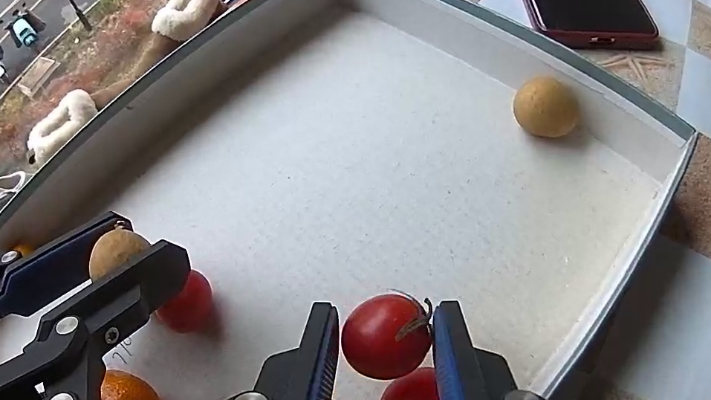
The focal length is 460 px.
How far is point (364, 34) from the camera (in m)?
0.234
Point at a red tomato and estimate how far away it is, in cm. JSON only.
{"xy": [387, 330], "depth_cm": 10.9}
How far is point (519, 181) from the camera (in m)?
0.179
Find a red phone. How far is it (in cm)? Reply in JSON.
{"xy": [581, 1], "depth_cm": 22.7}
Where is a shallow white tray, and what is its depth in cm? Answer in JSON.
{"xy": [333, 146], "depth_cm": 19.7}
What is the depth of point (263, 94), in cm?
21.9
